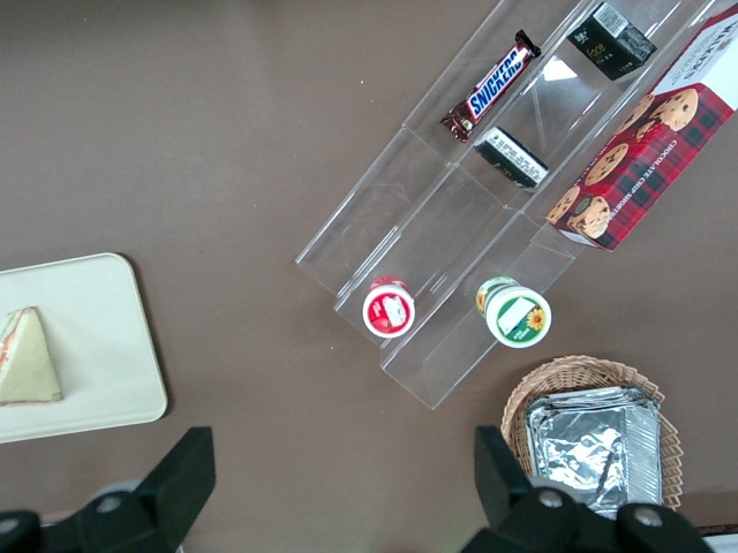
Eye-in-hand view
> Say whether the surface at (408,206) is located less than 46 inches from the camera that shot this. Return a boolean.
true
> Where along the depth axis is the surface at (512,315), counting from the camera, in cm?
39.2 centimeters
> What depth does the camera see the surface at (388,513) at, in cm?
67.8 centimeters
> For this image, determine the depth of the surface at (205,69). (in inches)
22.8 inches
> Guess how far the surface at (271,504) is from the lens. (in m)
0.687 meters
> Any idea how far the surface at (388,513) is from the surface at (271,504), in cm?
17.4 centimeters
